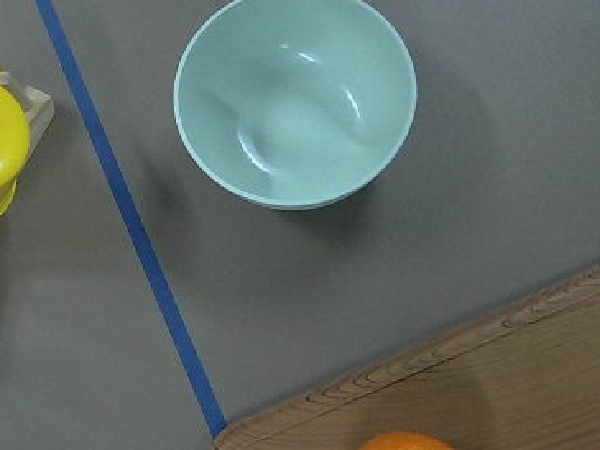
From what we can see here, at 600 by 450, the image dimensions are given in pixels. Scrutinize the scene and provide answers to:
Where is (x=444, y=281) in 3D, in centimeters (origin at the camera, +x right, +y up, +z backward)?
(8.3, -3.3, -45.2)

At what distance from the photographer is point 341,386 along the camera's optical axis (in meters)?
0.428

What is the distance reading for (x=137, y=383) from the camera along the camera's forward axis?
440mm

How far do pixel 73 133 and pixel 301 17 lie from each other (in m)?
0.166

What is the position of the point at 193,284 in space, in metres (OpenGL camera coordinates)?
(-0.064, -0.036, -0.457)

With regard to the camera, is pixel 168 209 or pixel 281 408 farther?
pixel 168 209

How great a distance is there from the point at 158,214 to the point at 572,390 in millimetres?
255

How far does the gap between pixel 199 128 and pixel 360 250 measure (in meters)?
0.119

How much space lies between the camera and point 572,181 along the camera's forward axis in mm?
467

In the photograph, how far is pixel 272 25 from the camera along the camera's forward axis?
462 mm

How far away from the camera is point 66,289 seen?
1.504 feet

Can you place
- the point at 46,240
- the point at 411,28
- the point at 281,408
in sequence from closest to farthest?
1. the point at 281,408
2. the point at 46,240
3. the point at 411,28

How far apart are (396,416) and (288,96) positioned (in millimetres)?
203

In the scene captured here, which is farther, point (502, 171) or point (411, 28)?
point (411, 28)

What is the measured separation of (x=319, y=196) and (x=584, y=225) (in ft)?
0.503

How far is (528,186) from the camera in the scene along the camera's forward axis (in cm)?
46.8

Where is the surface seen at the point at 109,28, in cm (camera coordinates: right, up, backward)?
(-13.0, 13.5, -51.3)

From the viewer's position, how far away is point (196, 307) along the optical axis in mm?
453

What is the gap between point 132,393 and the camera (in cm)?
43.9

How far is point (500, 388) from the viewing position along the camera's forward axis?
0.426 m

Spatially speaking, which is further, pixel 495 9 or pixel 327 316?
pixel 495 9

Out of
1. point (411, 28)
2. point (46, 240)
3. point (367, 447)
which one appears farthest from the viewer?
point (411, 28)

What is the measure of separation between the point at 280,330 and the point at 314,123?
5.13 inches
